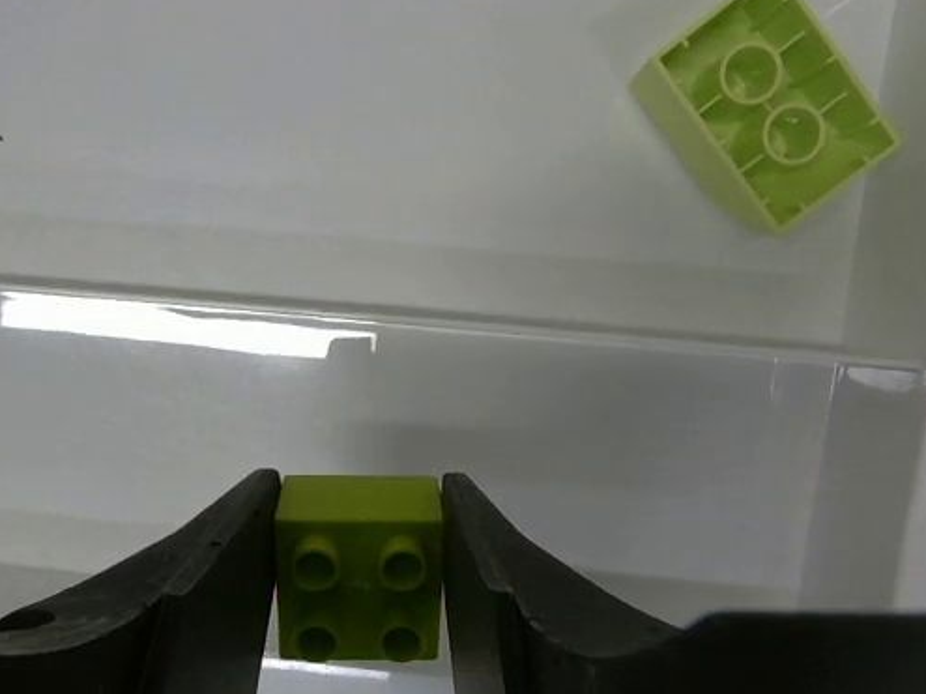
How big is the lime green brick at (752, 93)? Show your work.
True size ≈ 4.6 cm
Opposite edges: (702, 24), (827, 196)
Apparent size = sqrt((827 - 702)^2 + (196 - 24)^2) = 213 px
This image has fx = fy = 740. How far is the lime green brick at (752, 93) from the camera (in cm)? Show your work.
Depth = focal length * true size / apparent size = 740 * 4.6 / 213 = 16.0 cm
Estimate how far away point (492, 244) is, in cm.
18.5
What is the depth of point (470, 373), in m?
0.190
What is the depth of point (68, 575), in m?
0.201
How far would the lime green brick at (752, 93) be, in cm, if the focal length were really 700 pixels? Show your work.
Depth = focal length * true size / apparent size = 700 * 4.6 / 213 = 15.1 cm
